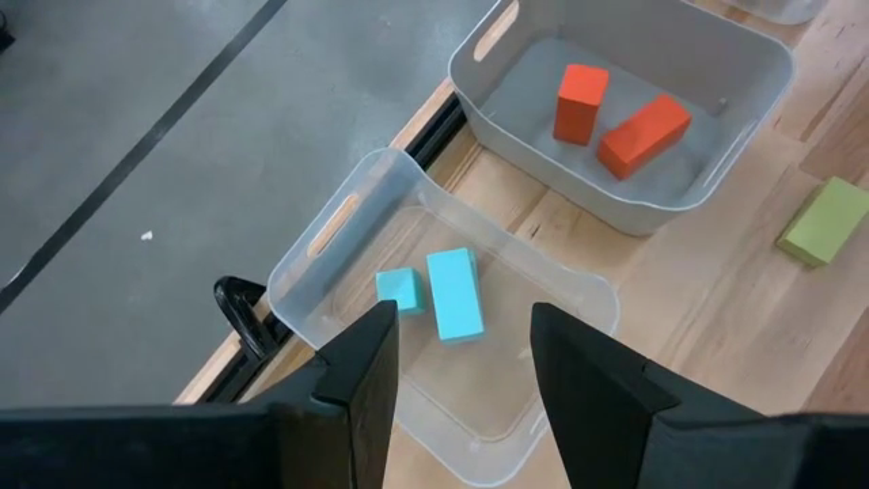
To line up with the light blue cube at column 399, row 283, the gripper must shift left.
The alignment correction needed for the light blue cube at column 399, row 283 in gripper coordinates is 38mm to the left and 77mm down.
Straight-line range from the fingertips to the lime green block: 317mm.
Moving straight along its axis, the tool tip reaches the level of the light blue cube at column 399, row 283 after 194mm.
